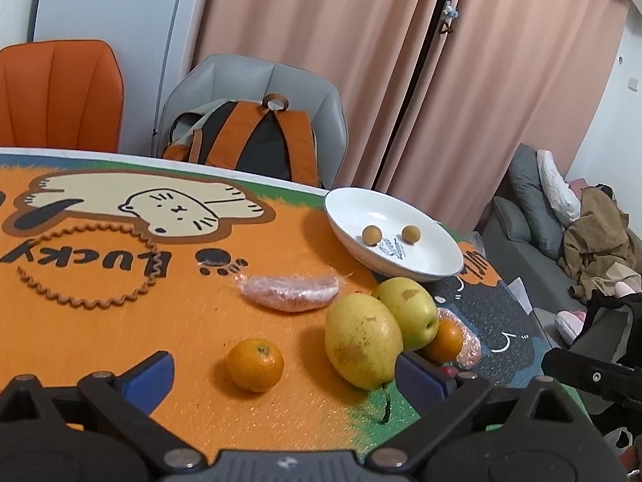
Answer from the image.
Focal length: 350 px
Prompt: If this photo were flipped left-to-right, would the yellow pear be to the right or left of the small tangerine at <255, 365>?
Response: Left

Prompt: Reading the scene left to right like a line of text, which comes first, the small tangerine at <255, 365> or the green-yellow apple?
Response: The small tangerine

